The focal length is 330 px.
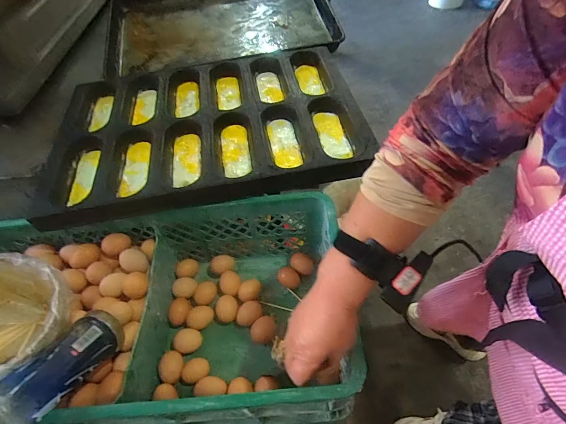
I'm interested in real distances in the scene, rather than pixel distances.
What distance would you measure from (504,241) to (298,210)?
317 millimetres

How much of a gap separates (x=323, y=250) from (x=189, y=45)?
676mm

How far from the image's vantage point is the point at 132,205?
547mm

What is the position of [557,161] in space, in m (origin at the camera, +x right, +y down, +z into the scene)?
(0.172, -0.032, 0.206)

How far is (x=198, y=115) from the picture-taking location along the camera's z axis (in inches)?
26.05

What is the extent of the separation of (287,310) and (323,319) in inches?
11.17

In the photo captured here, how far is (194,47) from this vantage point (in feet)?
2.95

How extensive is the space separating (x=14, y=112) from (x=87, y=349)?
724mm

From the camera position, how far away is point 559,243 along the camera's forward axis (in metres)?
0.21

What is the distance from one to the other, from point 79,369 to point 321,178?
17.43 inches

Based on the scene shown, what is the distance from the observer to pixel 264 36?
0.92 m

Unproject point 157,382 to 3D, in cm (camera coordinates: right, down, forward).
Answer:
(-21.2, 28.8, 55.8)

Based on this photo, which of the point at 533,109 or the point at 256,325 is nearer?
the point at 533,109

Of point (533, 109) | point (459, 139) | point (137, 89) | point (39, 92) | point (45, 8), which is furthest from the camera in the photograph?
point (45, 8)

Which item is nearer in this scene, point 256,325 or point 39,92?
point 256,325

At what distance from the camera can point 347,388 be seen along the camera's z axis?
1.266 ft

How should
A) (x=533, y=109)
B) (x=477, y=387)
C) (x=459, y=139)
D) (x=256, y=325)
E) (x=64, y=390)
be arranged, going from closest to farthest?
(x=533, y=109) < (x=459, y=139) < (x=64, y=390) < (x=256, y=325) < (x=477, y=387)

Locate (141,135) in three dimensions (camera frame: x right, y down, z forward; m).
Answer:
(-0.285, -0.155, 0.663)

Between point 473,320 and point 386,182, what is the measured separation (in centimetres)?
37.8

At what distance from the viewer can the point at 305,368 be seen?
1.226 feet

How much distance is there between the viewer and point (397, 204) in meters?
0.32

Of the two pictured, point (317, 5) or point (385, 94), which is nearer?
point (317, 5)

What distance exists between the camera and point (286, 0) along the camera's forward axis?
1000mm
